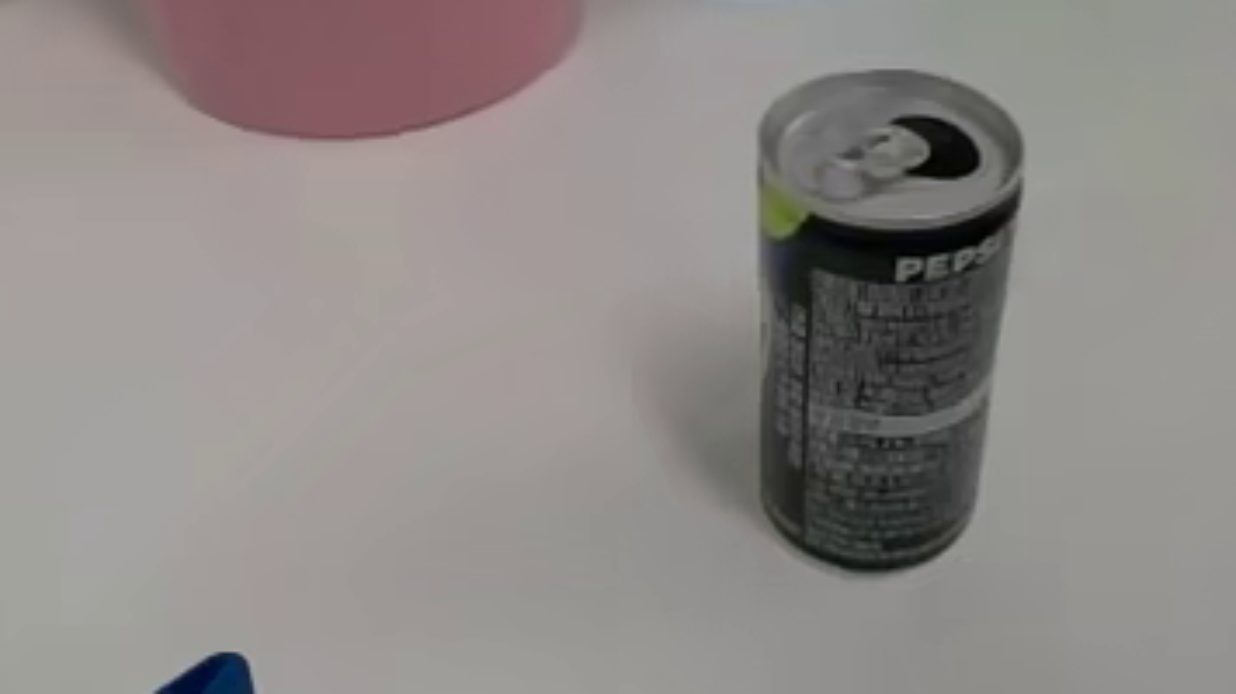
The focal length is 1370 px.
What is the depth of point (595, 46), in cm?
49.1
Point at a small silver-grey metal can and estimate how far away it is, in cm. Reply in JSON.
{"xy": [890, 324], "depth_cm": 26.4}
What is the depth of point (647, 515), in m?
0.33
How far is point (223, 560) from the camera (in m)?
0.32
